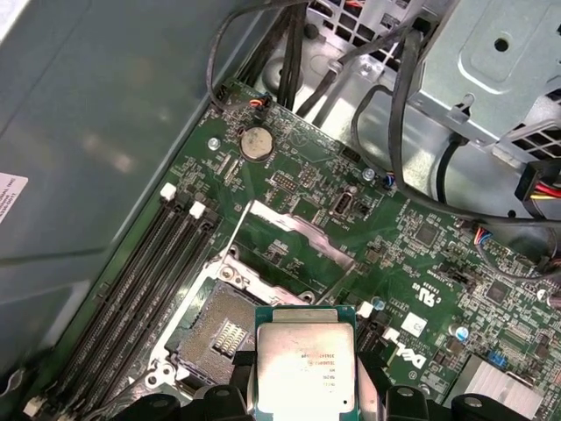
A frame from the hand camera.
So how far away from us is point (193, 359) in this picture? 214 mm
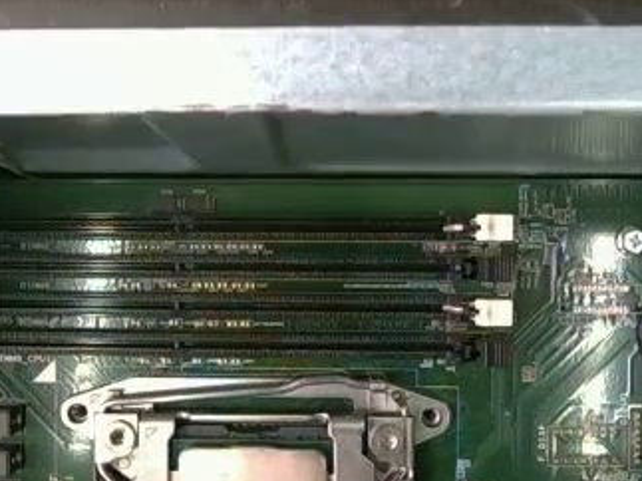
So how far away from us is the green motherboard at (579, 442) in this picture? 210 mm
